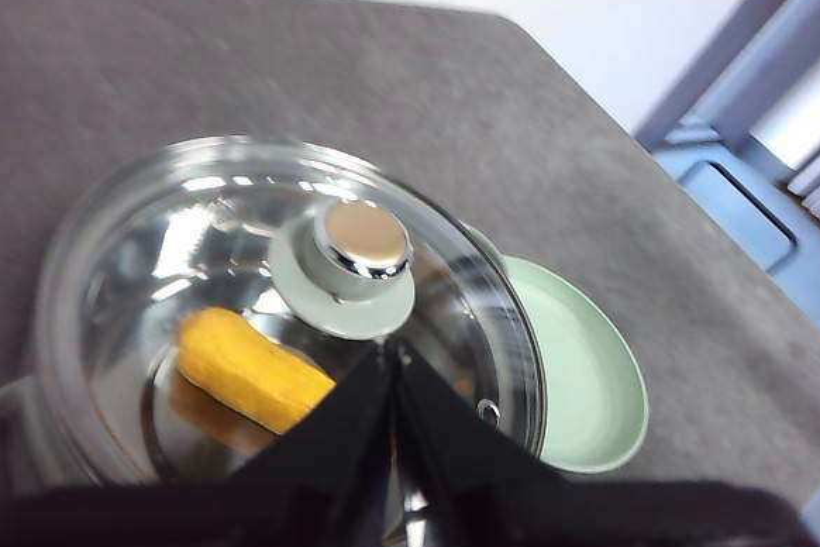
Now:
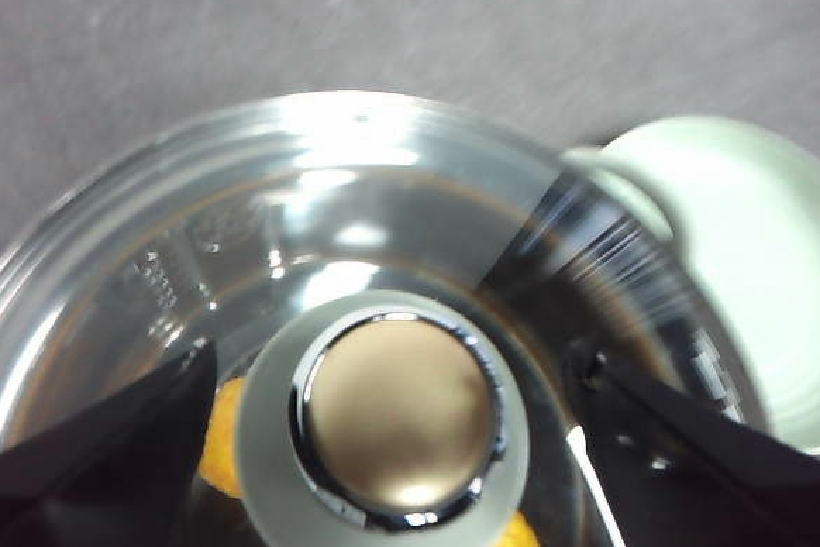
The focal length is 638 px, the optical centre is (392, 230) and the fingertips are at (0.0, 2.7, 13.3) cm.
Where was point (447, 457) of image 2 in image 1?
[383, 250]
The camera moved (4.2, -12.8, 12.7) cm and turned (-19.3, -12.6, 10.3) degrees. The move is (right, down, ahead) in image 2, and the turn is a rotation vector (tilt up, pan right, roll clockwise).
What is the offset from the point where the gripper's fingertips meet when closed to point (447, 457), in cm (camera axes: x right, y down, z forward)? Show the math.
Match in image 1: (383, 250)
Lens distortion: small
With the camera's turn undone = (383, 250) rotated by (19.3, 12.6, -10.3) degrees = (512, 15)
Shift in y = 15 - 457 = -442 px
Pixels from centre = 15 - 230 = -215 px
Depth = (focal length * move down - pixels from centre * move ahead) / shift = (638 * (-12.8) - (-215) * 12.7) / (-442) = (-8166.4 - (-2730.5)) / (-442) = -5435.9 / (-442) = 12.3 cm
Right of the camera = (x - centre x) * depth / focal length = (447 - 392) * 12.3 / 638 = 1.1 cm
Down from the camera = (y - centre y) * depth / focal length = (457 - 230) * 12.3 / 638 = 4.4 cm
Offset = (right, down, depth) - fingertips = (1.1, 4.4, 12.3) - (0.0, 2.7, 13.3) = (1.1, 1.7, -1.0) cm
Would the fingertips close on that exact spot? maybe
